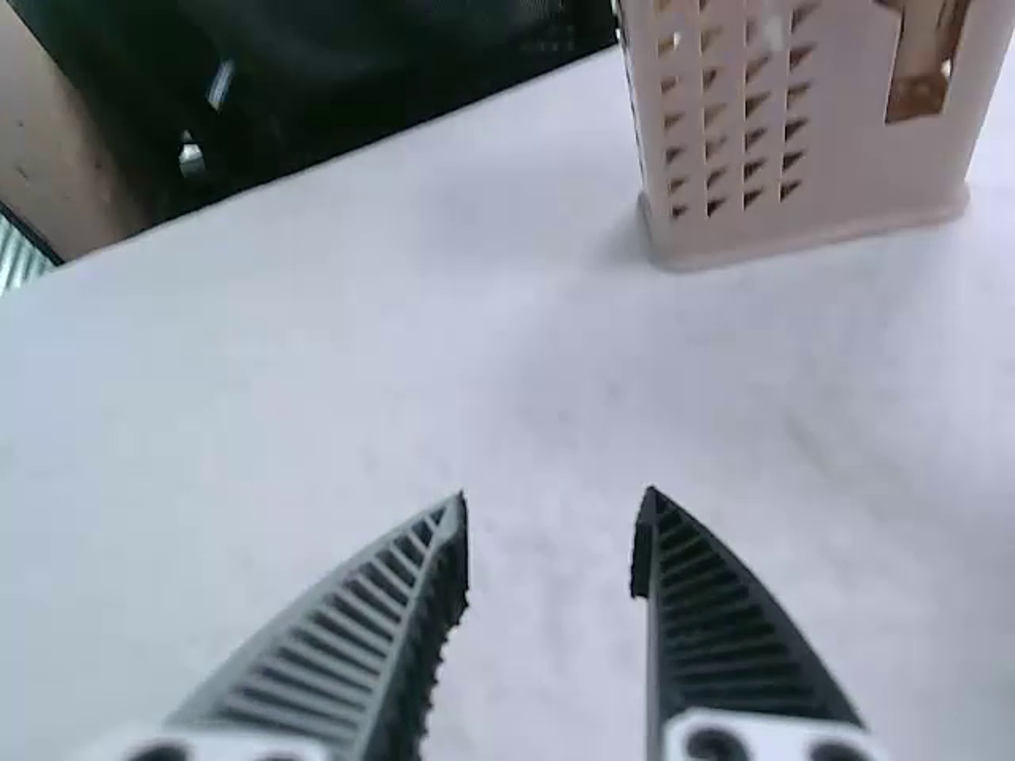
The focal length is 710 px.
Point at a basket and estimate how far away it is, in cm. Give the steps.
Location: (801, 122)
Endpoints: (636, 133), (977, 133)
Apparent size = 977 - 636 = 341 px
Real size ~ 13.7 cm
Depth = focal length * real size / apparent size = 710 * 13.7 / 341 = 28.5 cm
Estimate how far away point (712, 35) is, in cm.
25.0
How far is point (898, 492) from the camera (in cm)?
24.6
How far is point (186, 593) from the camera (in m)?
0.295
